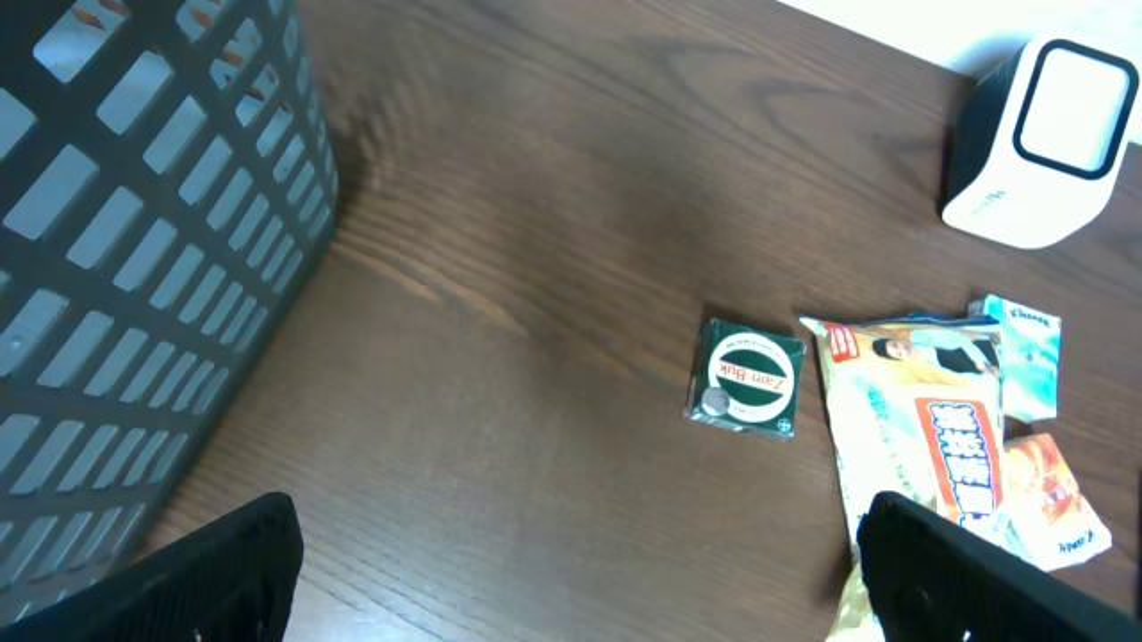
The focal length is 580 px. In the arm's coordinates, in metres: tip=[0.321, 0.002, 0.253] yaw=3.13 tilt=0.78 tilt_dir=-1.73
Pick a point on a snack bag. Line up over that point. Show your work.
Snack bag: pixel (910, 368)
Where the gripper would land: (507, 514)
Gap right in the image ≈ 0.232 m
Gap up in the image ≈ 0.083 m
Image right, in the arm's axes = (cos(yaw), sin(yaw)) = (cos(3.13), sin(3.13)) = (-1.000, 0.012)
Image up, in the arm's axes = (-sin(yaw), cos(yaw)) = (-0.012, -1.000)
Move = gap right × image right + gap up × image up = 0.232 × (-1.000, 0.012) + 0.083 × (-0.012, -1.000) = (-0.233, -0.080) m
Target = tip + move = (0.321, 0.002) + (-0.233, -0.080) = (0.088, -0.078) m
Length of the move = √((-0.233)² + (-0.080)²) = 0.246 m
Lined up already (within 0.02 m)? 0.246 ≥ 0.02, so no
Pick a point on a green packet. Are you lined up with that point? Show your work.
Green packet: pixel (746, 362)
Where the gripper would land: (507, 514)
Gap right in the image ≈ 0.142 m
Gap up in the image ≈ 0.090 m
Image right, in the arm's axes = (cos(yaw), sin(yaw)) = (cos(3.13), sin(3.13)) = (-1.000, 0.012)
Image up, in the arm's axes = (-sin(yaw), cos(yaw)) = (-0.012, -1.000)
Move = gap right × image right + gap up × image up = 0.142 × (-1.000, 0.012) + 0.090 × (-0.012, -1.000) = (-0.143, -0.088) m
Target = tip + move = (0.321, 0.002) + (-0.143, -0.088) = (0.178, -0.086) m
Length of the move = √((-0.143)² + (-0.088)²) = 0.168 m
Lined up (within 0.02 m)? 0.168 ≥ 0.02, so no
